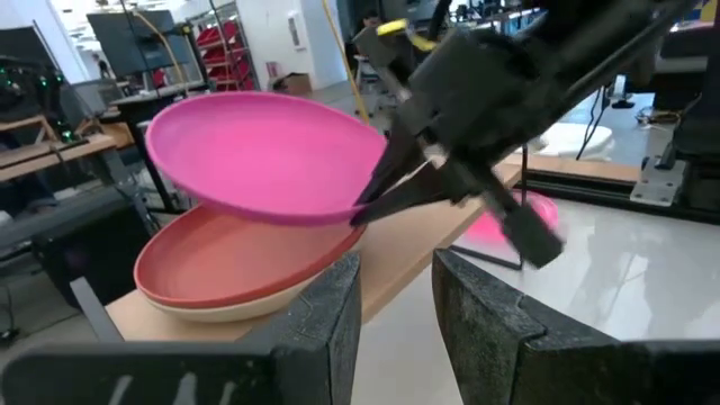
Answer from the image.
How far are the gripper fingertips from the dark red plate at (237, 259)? approx. 227 millimeters
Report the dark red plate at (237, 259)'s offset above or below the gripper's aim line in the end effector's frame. down by 91 millimeters
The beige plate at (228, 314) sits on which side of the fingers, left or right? left
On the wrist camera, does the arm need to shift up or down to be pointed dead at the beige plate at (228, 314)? down
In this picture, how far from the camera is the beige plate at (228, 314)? approx. 239 millimeters
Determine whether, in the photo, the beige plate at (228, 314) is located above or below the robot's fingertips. below
